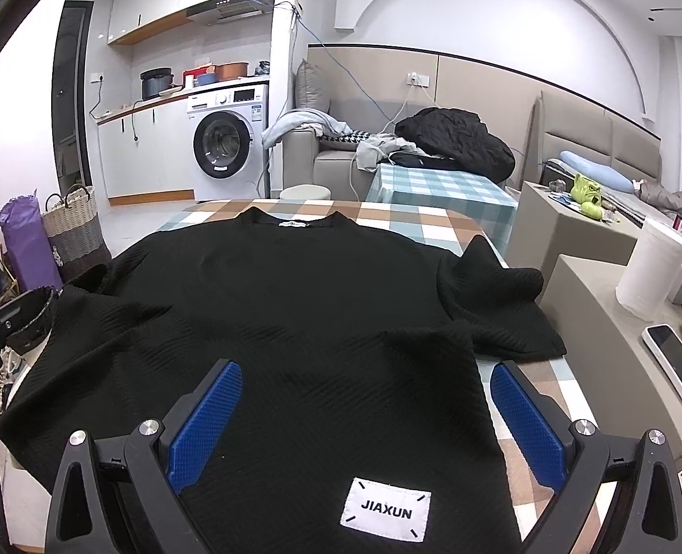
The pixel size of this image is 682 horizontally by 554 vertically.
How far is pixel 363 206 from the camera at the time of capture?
26.85 inches

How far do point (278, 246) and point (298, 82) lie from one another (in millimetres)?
2040

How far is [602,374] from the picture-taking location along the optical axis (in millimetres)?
253

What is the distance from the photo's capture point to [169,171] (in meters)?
2.205

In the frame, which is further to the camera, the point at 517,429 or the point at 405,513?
the point at 405,513

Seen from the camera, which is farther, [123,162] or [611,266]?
[123,162]

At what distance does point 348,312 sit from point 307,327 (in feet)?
0.164

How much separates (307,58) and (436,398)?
105.72 inches

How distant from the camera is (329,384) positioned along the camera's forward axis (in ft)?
0.815

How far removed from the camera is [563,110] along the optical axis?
1708 mm

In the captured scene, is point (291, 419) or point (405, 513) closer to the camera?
point (405, 513)

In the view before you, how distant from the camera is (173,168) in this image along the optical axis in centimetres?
219.0

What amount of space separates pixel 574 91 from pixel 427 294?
302.9 cm

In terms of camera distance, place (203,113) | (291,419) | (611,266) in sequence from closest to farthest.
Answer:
(291,419)
(611,266)
(203,113)

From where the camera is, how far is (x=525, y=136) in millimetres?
2030

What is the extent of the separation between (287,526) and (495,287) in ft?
1.009

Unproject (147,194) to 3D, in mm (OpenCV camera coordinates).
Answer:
(-1893, -793, 2353)

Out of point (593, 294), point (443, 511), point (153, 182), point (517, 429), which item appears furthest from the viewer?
point (153, 182)

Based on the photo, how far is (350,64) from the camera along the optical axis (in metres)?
2.044

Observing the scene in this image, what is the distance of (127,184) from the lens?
2.278 metres

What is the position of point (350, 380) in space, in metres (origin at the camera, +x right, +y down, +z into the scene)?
(0.008, 0.092, 0.252)

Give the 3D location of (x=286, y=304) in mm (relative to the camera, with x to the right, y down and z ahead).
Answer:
(-64, 32, 345)

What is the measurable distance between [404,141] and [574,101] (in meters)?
1.793
